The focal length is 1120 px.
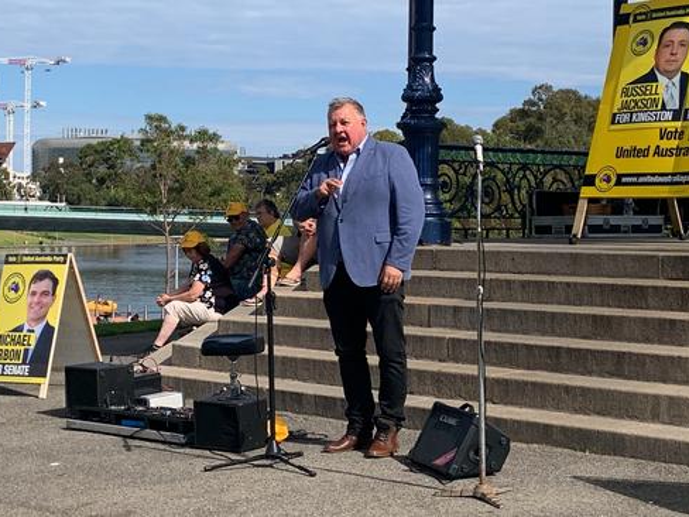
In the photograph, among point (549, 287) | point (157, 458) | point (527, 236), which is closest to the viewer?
point (157, 458)

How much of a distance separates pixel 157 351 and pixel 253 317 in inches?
43.9

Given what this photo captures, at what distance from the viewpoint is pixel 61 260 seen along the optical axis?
31.8 ft

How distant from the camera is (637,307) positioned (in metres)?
7.53

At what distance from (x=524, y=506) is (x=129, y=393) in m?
3.57

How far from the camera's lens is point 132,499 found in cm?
565

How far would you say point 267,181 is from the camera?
885 cm

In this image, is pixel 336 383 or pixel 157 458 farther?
pixel 336 383

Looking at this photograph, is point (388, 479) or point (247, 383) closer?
point (388, 479)

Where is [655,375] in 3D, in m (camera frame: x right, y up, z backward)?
(1.89, -0.71, -6.80)

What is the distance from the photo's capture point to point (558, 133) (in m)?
25.7

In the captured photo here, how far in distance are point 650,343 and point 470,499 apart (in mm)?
2218

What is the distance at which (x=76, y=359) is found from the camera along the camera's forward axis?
9723 mm

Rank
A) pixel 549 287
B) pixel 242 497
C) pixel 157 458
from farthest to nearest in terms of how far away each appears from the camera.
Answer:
pixel 549 287 → pixel 157 458 → pixel 242 497

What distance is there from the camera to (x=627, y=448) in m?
6.23

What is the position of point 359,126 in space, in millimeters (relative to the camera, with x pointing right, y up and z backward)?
(86, 761, -6445)

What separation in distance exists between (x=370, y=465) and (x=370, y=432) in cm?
46

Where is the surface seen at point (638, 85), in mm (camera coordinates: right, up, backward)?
(2444, 1436, -9269)

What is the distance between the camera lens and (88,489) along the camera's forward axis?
5.89 meters

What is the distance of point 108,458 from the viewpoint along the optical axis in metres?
6.68

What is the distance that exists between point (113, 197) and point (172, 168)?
1666 cm

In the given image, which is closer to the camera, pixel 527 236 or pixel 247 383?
pixel 247 383

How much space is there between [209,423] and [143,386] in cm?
154
